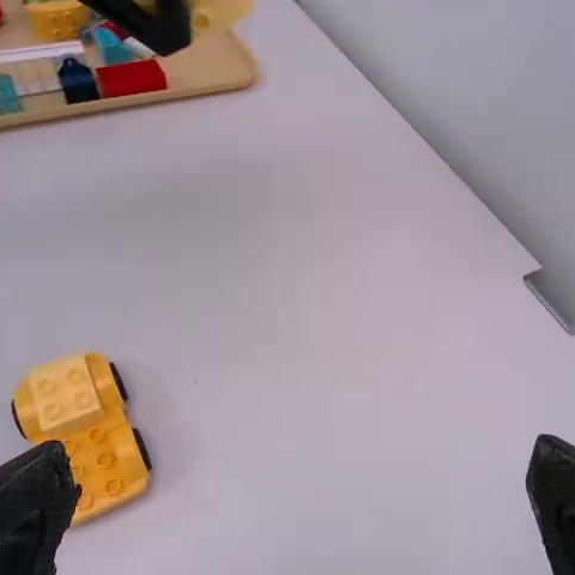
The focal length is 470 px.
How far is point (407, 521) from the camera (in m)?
0.285
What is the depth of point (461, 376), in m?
0.348
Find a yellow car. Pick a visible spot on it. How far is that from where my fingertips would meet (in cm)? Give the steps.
Where the fingertips would meet: at (300, 465), depth ~ 9.5 cm
Yellow car: at (86, 437), depth ~ 26.7 cm
Ahead = object depth - fingertip depth = 26.7 - 9.5 = 17.2 cm
Right of the fingertips ~ -12.1 cm
Down from the fingertips ~ 4.8 cm
Total distance = sqrt(ahead**2 + right**2 + down**2) = sqrt(17.2**2 + (-12.1)**2 + 4.8**2) = 21.6 cm
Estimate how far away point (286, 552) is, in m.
0.267
